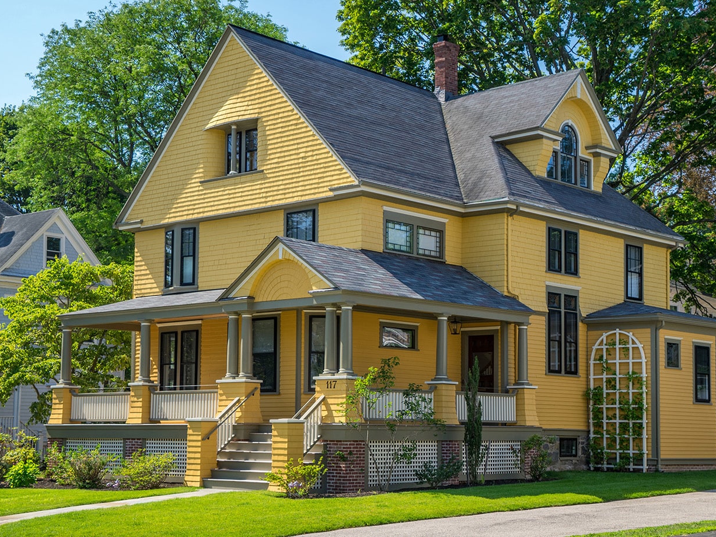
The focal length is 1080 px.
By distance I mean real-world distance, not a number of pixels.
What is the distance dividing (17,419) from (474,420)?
24.6 m

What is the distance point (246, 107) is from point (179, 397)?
25.5 ft

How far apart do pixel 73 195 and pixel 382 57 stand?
19.4 meters

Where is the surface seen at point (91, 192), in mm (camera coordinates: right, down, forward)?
(-12447, -3529, 50968)

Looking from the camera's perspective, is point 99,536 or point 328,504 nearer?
point 99,536

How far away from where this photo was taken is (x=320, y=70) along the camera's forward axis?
29725 millimetres

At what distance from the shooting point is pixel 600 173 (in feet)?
103

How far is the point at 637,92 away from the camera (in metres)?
36.5

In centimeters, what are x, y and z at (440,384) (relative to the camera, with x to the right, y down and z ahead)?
(181, 253, 2366)

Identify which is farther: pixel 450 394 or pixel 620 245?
pixel 620 245

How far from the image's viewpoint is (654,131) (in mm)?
38704

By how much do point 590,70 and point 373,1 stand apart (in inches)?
327

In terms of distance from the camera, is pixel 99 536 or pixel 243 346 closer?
pixel 99 536

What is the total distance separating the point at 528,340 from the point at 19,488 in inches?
496

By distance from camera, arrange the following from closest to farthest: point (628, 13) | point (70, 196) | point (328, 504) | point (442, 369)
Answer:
point (328, 504) → point (442, 369) → point (628, 13) → point (70, 196)

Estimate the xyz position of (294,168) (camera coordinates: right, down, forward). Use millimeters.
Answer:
(-1570, -2481, 27082)

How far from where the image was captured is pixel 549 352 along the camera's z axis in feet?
91.8

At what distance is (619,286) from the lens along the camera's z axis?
3071 cm

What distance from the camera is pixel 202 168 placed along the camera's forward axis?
2929 centimetres

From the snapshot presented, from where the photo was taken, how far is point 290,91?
2744cm

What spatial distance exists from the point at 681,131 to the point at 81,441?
22787mm

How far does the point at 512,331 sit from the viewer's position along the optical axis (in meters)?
26.9

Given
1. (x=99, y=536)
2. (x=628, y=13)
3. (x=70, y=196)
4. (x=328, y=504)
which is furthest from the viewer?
(x=70, y=196)
